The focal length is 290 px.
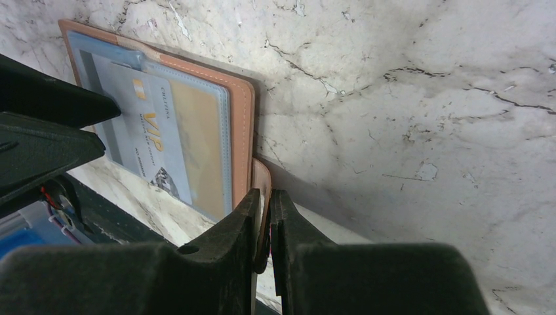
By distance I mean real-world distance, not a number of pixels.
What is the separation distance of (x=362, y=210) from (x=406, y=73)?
6.4 centimetres

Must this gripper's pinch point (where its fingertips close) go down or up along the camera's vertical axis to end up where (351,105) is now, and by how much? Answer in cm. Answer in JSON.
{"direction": "up", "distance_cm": 3.9}

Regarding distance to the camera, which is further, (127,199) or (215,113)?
(127,199)

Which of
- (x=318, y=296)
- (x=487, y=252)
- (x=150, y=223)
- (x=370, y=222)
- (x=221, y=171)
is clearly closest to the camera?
(x=318, y=296)

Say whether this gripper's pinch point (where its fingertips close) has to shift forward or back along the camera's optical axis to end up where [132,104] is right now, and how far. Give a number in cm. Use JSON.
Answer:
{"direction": "forward", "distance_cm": 2.5}

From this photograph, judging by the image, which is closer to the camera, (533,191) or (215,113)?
(533,191)

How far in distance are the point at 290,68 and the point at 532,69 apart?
7.8 centimetres

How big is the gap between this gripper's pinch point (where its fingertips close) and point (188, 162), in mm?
55

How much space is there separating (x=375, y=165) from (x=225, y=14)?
9.0 centimetres

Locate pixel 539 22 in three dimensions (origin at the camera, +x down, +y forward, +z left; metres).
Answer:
(-0.036, 0.073, -0.067)

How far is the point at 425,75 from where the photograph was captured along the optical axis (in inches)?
3.64

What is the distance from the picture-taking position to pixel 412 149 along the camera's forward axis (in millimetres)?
106

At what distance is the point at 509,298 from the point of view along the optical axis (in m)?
0.114

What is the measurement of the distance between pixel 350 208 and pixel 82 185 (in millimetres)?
331

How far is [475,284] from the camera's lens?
0.106ft

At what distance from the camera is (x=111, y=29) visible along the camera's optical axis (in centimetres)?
16.6

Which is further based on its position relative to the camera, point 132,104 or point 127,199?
point 127,199

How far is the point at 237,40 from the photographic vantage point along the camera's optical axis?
12.4 cm

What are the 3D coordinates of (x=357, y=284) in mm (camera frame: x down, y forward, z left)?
(14, 31, -8)

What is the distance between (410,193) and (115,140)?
19.7 cm

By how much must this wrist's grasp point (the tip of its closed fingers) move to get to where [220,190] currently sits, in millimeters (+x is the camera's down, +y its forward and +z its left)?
(0, 17, 28)

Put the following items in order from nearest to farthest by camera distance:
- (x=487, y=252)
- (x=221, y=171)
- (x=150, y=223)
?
(x=487, y=252), (x=221, y=171), (x=150, y=223)

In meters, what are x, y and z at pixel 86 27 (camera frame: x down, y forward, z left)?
(-0.080, 0.171, 0.118)

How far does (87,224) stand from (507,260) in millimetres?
447

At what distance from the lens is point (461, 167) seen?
0.328 ft

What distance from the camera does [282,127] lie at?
0.134 metres

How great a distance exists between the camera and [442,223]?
11.3 cm
